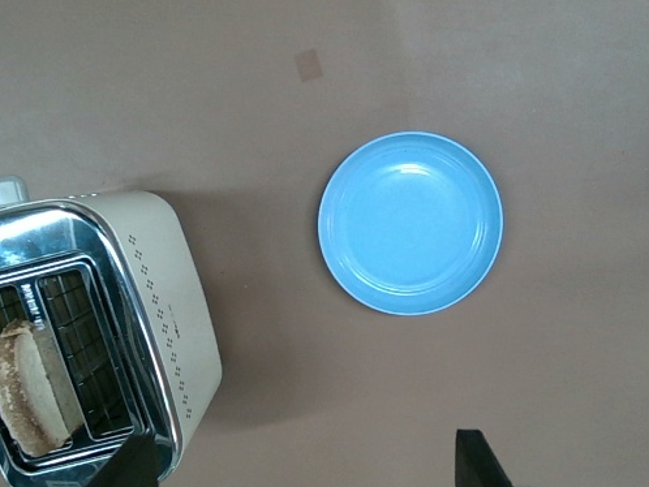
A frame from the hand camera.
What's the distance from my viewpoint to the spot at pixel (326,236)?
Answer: Approximately 549 mm.
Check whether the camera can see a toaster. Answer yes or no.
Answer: Yes
